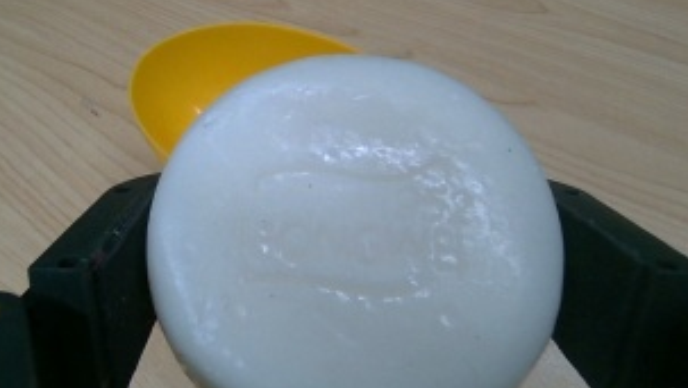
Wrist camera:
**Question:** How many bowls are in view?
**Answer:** One

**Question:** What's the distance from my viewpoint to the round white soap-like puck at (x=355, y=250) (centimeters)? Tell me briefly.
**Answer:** Close to 6.9 cm.

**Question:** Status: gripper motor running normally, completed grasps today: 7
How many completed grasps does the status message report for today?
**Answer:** 7 grasps

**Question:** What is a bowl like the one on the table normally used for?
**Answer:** Holding food

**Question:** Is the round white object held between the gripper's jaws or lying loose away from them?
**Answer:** Held between the jaws

